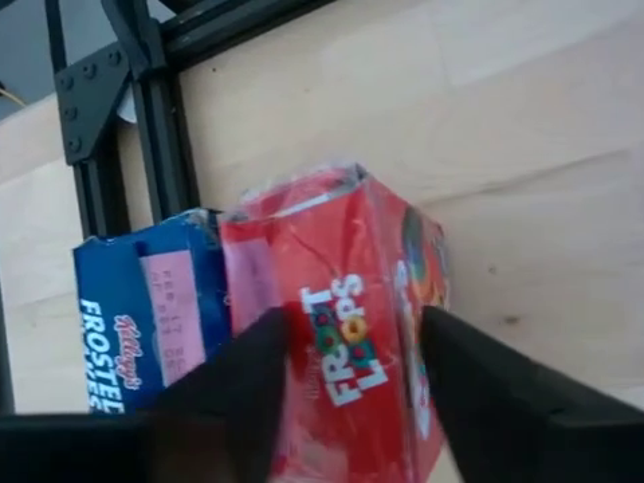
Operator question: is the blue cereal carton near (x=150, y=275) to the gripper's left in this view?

Yes.

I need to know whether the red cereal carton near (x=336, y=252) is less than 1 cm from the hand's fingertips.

No.

